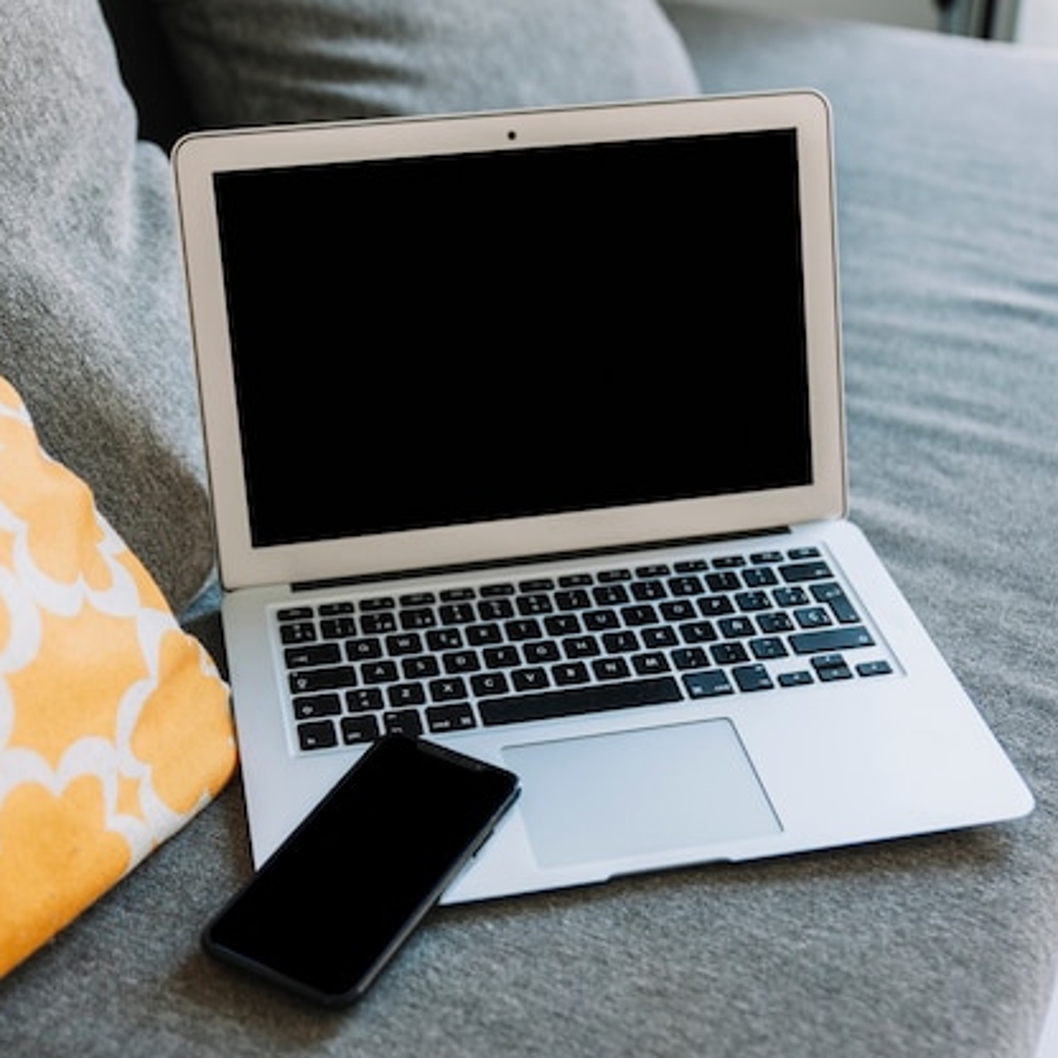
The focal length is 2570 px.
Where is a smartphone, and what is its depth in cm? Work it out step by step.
Pixel: (362, 868)
Edges: (250, 970), (481, 761)
Span in the image = sqrt((481 - 250)^2 + (970 - 761)^2) = 312 px
True span ≈ 13.0 cm
Distance from the camera = focal length * true span / span in the image = 2570 * 13.0 / 312 = 107.1 cm
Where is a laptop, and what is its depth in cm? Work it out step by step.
Pixel: (558, 481)
Edges: (291, 130), (825, 848)
Span in the image = sqrt((825 - 291)^2 + (848 - 130)^2) = 895 px
True span ≈ 42.0 cm
Distance from the camera = focal length * true span / span in the image = 2570 * 42.0 / 895 = 120.6 cm
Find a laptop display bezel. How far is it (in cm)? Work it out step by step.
Pixel: (509, 530)
Edges: (199, 362), (835, 306)
Span in the image = sqrt((835 - 199)^2 + (362 - 306)^2) = 638 px
True span ≈ 30.2 cm
Distance from the camera = focal length * true span / span in the image = 2570 * 30.2 / 638 = 121.7 cm
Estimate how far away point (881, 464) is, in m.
1.365
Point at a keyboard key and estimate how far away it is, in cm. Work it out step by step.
Pixel: (581, 700)
Edges: (481, 713), (680, 687)
Span in the image = sqrt((680 - 481)^2 + (713 - 687)^2) = 201 px
True span ≈ 9.0 cm
Distance from the camera = focal length * true span / span in the image = 2570 * 9.0 / 201 = 115.1 cm
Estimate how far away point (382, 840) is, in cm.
108.0
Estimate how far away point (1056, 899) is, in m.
1.103
